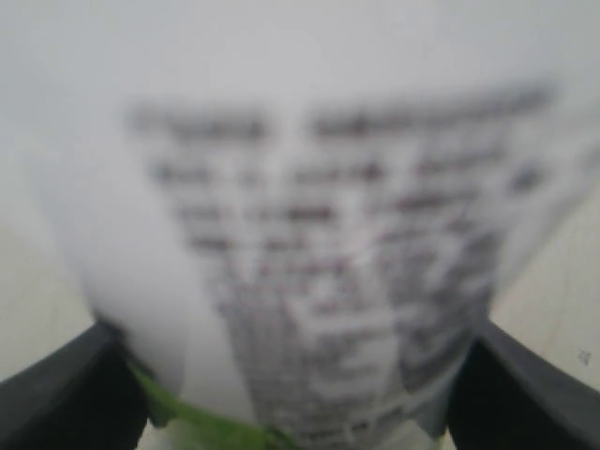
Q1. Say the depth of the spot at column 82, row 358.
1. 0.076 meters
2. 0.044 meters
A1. 1.

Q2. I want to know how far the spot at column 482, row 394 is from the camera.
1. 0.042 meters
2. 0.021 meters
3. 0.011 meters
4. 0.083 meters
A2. 4.

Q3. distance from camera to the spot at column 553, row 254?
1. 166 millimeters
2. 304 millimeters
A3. 1.

